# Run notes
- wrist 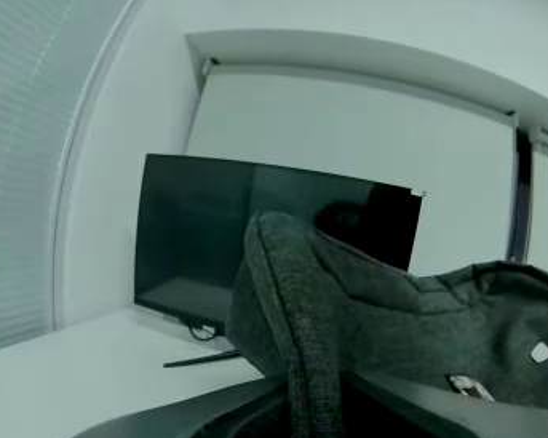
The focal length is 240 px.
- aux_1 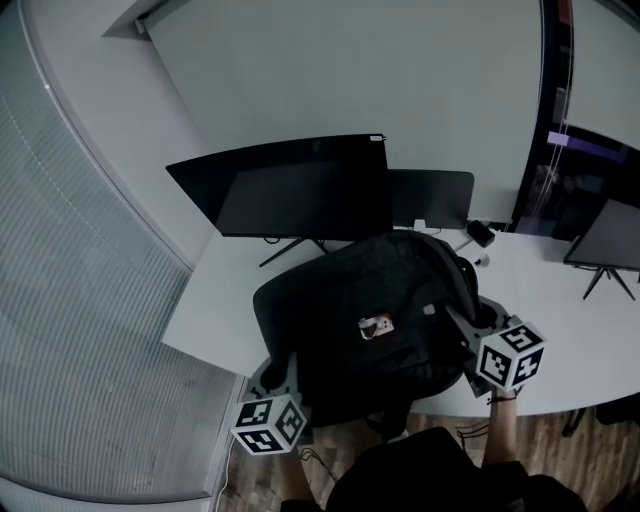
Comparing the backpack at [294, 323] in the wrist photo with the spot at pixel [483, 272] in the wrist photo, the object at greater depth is the spot at pixel [483, 272] in the wrist photo.
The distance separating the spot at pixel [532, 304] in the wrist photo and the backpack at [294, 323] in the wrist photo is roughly 12.6 inches.
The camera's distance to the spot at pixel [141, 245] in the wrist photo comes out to 21.9 inches.
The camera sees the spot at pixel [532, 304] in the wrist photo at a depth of 7.0 inches.
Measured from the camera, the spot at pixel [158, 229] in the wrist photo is 21.4 inches away.
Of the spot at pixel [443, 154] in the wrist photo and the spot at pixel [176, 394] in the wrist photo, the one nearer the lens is the spot at pixel [176, 394] in the wrist photo.
